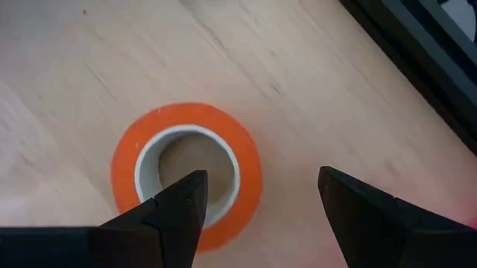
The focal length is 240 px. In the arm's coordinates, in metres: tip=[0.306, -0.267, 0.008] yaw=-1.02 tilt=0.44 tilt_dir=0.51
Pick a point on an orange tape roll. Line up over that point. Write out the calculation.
Orange tape roll: at (179, 119)
Where the gripper would land: (262, 175)
Gap right in the picture ≈ -0.036 m
Gap up in the picture ≈ 0.025 m
Picture right, in the arm's axes = (cos(yaw), sin(yaw)) = (cos(-1.02), sin(-1.02)) = (0.523, -0.852)
Picture up, in the arm's axes = (-sin(yaw), cos(yaw)) = (0.852, 0.523)
Move = gap right · picture right + gap up · picture up = -0.036 · (0.523, -0.852) + 0.025 · (0.852, 0.523) = (0.002, 0.044) m
New position = tip + move = (0.306, -0.267) + (0.002, 0.044) = (0.308, -0.223) m
Length of the move = √(0.002² + 0.044²) = 0.044 m
Already lined up (within 0.02 m)? 0.044 ≥ 0.02, so no
